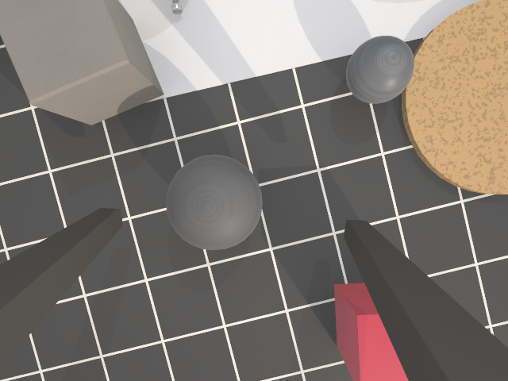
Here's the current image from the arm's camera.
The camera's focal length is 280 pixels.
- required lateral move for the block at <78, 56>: Left
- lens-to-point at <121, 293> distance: 140 mm
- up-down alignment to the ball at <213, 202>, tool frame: 14 mm up
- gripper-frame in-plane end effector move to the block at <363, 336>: 52 mm right, then 37 mm down
